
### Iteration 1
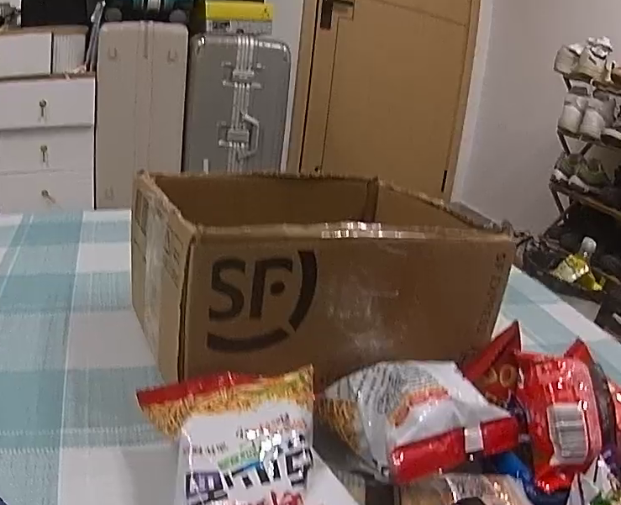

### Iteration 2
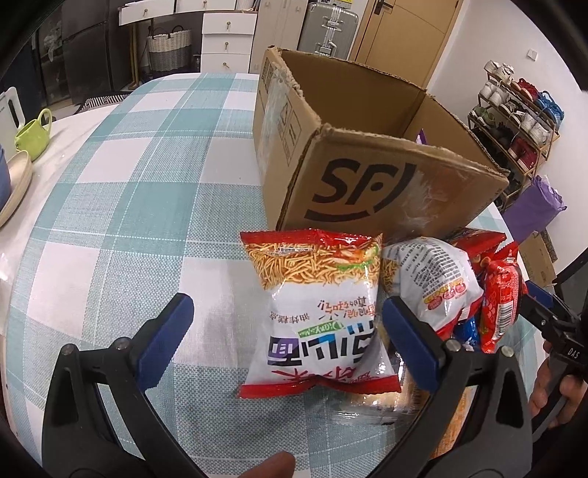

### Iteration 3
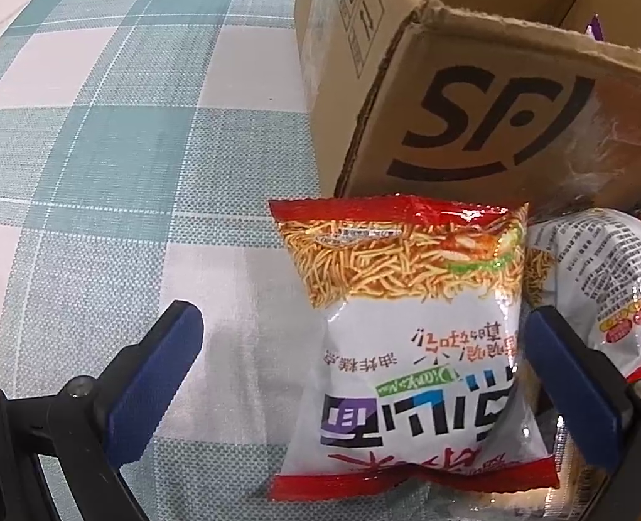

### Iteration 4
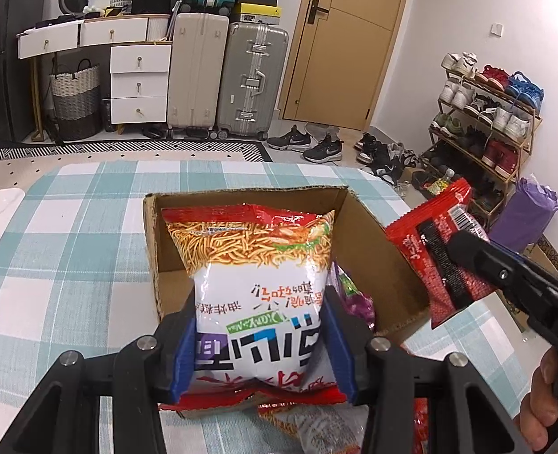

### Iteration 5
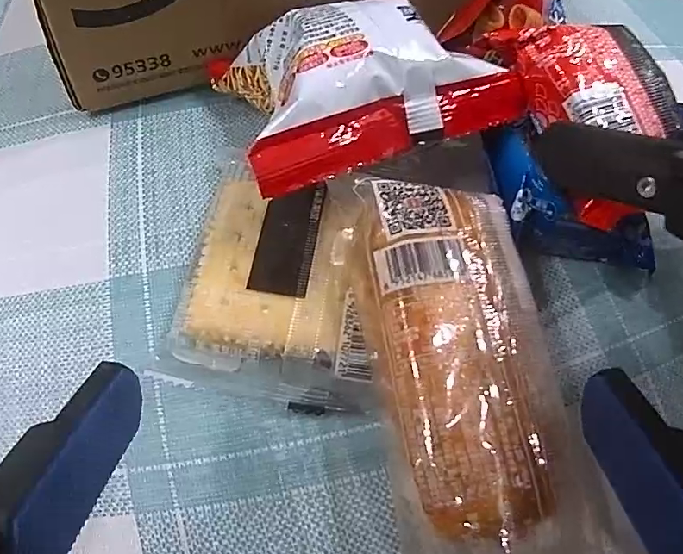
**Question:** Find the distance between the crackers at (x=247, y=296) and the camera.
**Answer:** Approximately 17.1 centimeters.

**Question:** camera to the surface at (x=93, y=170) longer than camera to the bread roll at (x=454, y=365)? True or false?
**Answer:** True.

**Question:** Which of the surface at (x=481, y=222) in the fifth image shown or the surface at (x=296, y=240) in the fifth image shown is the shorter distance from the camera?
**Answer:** The surface at (x=481, y=222) in the fifth image shown.

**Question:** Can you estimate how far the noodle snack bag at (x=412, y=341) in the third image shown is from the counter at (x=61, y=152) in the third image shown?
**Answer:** Approximately 22.2 centimeters.

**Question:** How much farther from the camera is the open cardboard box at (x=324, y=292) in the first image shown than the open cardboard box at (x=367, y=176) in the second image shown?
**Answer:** 19.2 centimeters.

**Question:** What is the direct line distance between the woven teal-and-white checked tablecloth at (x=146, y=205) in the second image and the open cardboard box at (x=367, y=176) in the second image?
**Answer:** Approximately 21.2 centimeters.

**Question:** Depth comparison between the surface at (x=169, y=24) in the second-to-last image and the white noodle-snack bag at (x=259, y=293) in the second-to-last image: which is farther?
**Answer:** The surface at (x=169, y=24) in the second-to-last image.

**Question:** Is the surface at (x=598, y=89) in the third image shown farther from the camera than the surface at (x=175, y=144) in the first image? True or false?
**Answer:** False.

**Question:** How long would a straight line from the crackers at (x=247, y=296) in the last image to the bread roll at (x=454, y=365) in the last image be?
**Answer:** Approximately 7.4 centimeters.

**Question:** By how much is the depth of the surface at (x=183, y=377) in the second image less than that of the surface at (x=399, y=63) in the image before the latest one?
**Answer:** 253.1 centimeters.

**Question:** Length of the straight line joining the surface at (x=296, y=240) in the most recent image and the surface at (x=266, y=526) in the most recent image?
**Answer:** Approximately 9.9 centimeters.

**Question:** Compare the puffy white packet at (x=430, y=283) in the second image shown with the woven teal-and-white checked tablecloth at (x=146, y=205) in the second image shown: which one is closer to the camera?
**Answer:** The puffy white packet.

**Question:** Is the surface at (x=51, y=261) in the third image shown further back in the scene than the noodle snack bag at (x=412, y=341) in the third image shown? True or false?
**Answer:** True.

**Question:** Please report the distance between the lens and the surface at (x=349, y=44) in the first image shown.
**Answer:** Approximately 299.9 centimeters.

